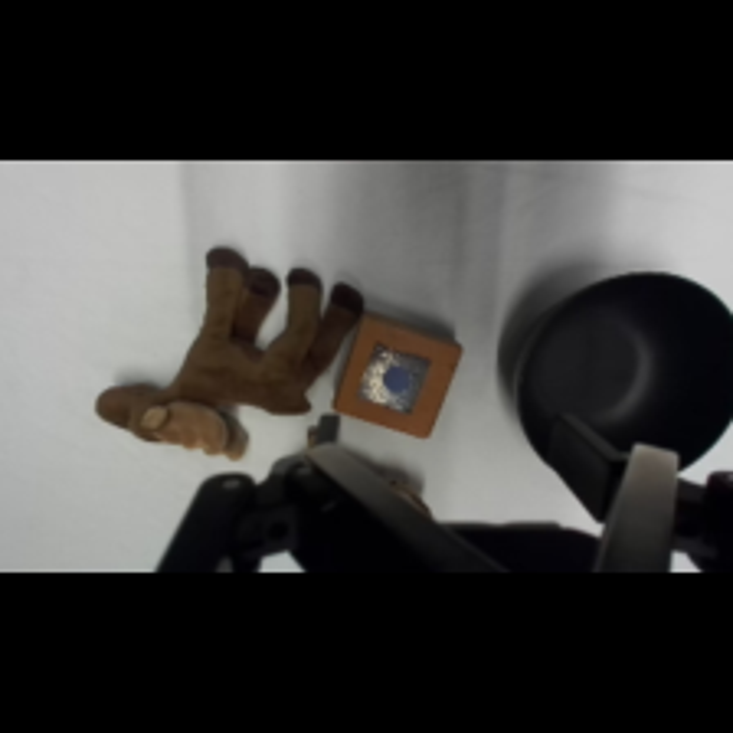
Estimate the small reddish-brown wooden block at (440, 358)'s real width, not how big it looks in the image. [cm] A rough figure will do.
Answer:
9 cm
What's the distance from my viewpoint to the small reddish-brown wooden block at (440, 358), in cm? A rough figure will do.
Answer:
34 cm
